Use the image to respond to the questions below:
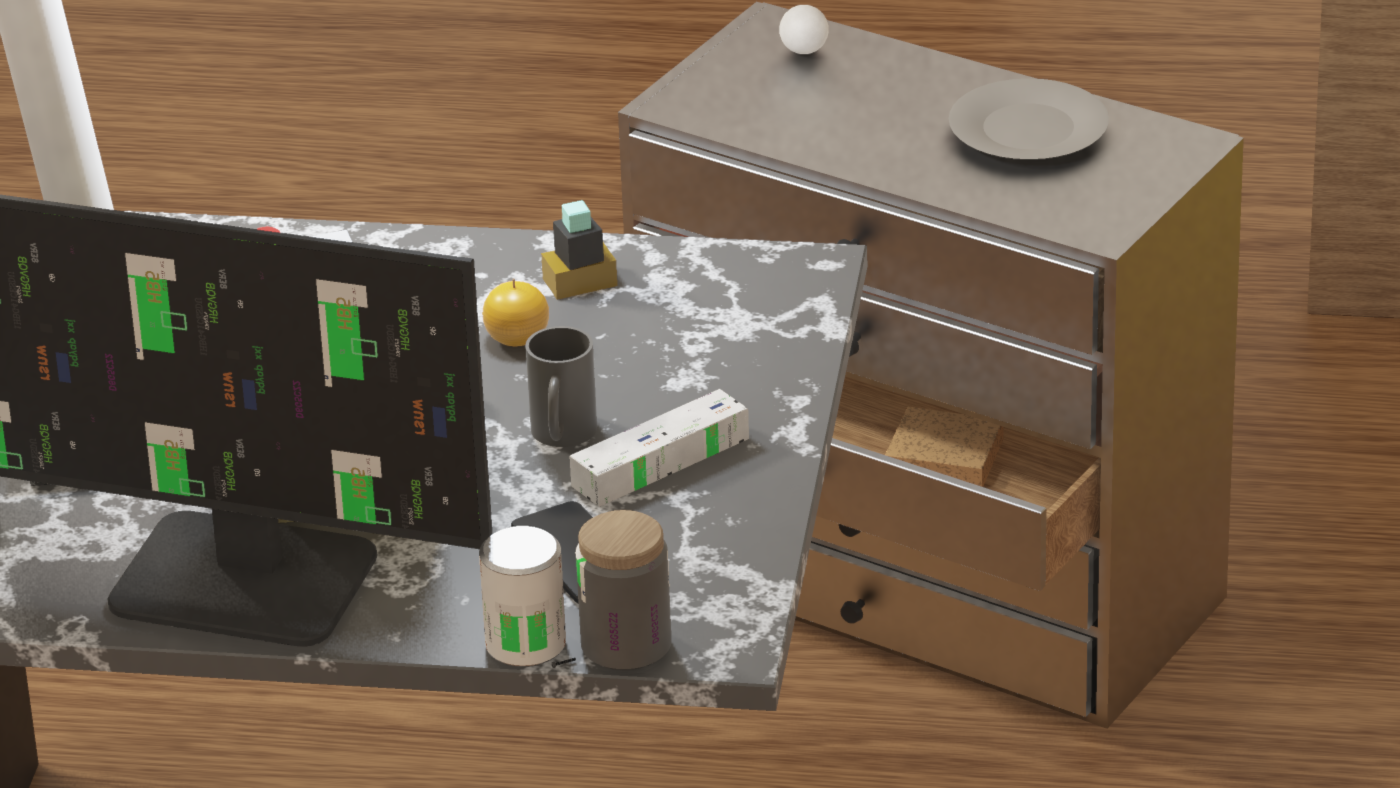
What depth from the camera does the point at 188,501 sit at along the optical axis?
4418 millimetres

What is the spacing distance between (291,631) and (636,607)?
33.2cm

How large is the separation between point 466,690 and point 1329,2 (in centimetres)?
201.8

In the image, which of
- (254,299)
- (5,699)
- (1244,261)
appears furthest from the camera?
(1244,261)

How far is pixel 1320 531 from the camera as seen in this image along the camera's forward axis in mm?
5783

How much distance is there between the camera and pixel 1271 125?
6595 mm

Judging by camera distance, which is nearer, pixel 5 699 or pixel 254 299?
pixel 254 299

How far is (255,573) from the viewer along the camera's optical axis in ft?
14.598

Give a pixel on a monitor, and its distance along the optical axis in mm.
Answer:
(243,404), 4335 mm

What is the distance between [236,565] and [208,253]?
35.1 cm

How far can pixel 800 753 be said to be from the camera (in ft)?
17.879

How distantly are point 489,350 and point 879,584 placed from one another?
913mm

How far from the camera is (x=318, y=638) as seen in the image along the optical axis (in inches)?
171.88

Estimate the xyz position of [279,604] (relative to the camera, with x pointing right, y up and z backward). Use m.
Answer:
(-0.389, -0.195, -4.407)

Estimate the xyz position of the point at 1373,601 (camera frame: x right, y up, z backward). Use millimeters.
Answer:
(801, -247, -5660)

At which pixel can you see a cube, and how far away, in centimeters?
(578, 245), 482.6 centimeters

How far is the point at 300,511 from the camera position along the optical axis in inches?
172.59

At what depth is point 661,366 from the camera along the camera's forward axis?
15.555 feet

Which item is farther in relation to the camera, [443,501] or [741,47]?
[741,47]
